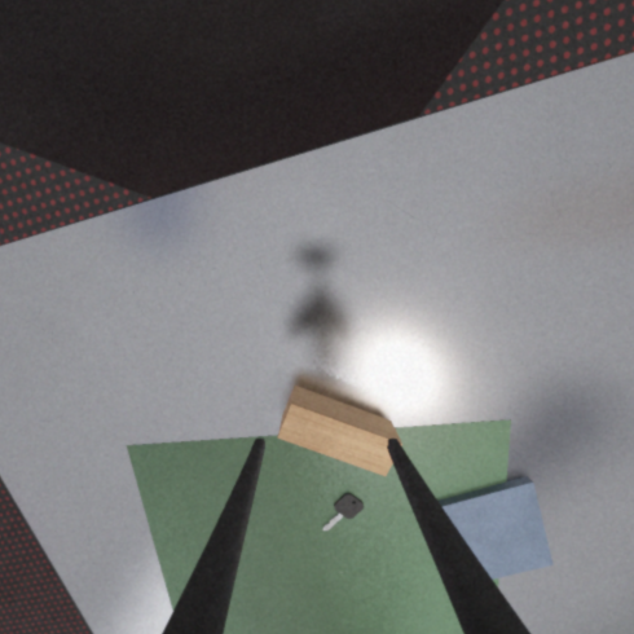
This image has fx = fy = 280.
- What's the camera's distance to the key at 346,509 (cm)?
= 27.8
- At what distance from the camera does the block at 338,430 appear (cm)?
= 22.6
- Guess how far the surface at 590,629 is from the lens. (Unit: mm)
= 316
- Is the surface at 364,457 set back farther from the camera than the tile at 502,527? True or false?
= False
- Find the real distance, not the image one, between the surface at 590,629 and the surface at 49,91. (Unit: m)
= 0.862
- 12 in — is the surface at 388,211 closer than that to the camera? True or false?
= True
